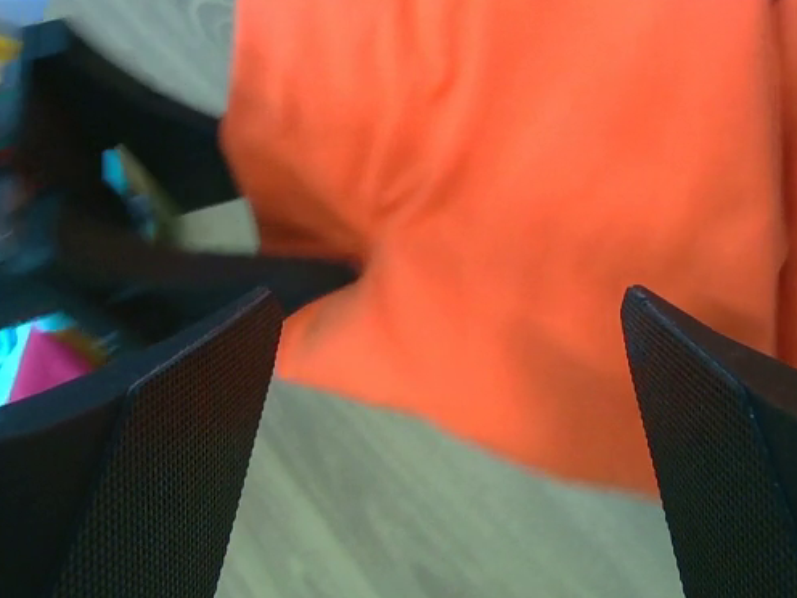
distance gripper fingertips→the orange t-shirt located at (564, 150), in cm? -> 7.6
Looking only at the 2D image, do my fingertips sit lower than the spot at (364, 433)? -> no
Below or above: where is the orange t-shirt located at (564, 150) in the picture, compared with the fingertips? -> above
